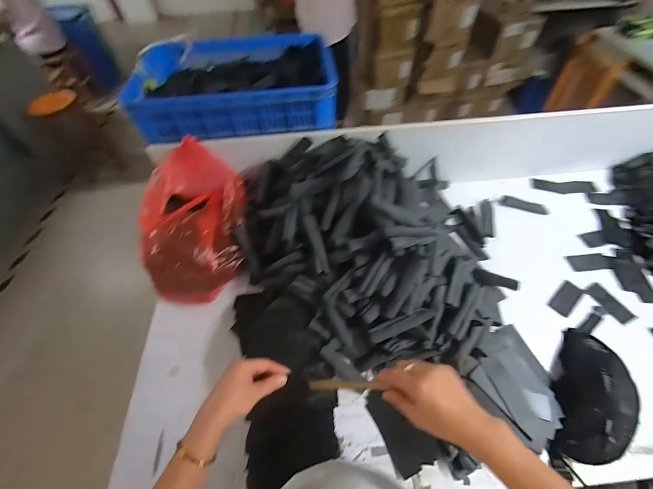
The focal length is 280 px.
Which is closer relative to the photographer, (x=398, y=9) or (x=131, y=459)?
(x=131, y=459)

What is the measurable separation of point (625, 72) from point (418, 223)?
80.94 inches

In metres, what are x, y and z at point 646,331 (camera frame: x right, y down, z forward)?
(0.831, 0.225, 0.738)

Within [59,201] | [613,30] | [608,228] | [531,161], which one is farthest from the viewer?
[59,201]

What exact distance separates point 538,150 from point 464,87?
137.4 centimetres

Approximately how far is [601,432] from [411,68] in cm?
225.5

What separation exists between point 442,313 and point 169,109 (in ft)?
2.936

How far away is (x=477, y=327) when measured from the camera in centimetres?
65.4

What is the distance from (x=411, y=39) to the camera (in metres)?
1.915

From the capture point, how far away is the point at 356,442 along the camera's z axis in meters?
0.624

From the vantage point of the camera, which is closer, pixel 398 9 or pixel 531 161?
pixel 531 161

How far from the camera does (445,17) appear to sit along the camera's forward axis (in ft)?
5.914

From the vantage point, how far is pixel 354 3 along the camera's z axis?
1780mm

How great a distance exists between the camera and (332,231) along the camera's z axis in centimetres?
69.5

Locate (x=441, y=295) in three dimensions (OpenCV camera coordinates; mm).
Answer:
(267, 118, 660)

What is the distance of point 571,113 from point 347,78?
57.19 inches

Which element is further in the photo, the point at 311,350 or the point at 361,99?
the point at 361,99

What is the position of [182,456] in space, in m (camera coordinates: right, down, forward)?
(-0.175, 0.259, 0.345)

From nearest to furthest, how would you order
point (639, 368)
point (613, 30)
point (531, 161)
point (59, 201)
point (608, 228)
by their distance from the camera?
point (639, 368) < point (608, 228) < point (531, 161) < point (613, 30) < point (59, 201)

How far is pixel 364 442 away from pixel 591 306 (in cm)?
71.6

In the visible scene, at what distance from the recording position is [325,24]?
1.770 meters

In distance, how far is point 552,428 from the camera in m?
0.569

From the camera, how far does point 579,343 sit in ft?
2.307
